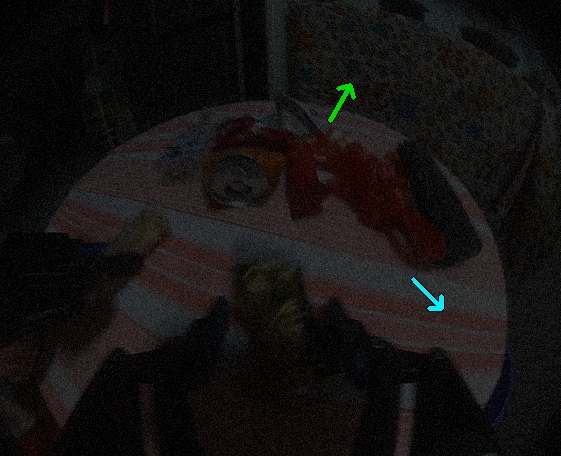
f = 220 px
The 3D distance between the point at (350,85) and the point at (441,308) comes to 26.8 in.
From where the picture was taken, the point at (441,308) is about 4.8 in away.
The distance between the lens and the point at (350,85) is 20.4 in.
